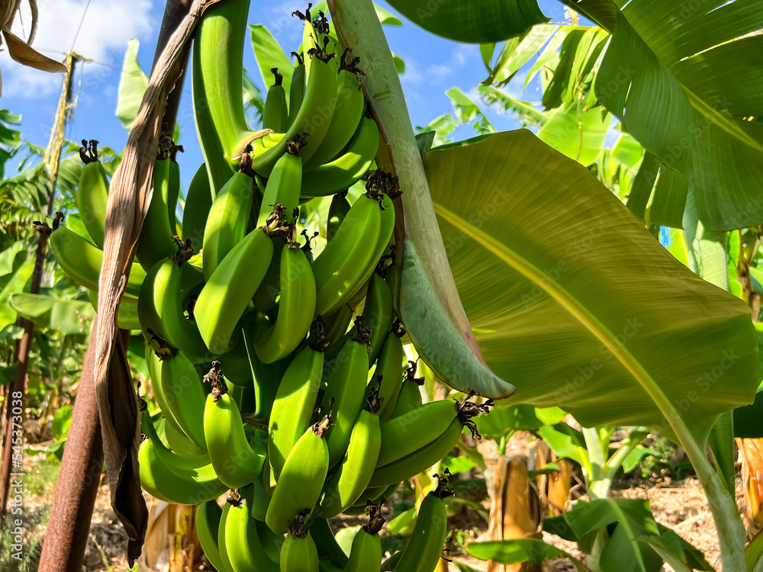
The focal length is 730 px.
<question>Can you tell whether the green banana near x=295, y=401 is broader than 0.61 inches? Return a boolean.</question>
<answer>True</answer>
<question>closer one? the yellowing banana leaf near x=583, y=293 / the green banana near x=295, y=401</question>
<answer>The green banana</answer>
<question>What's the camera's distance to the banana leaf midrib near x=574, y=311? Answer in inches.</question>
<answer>42.8 inches</answer>
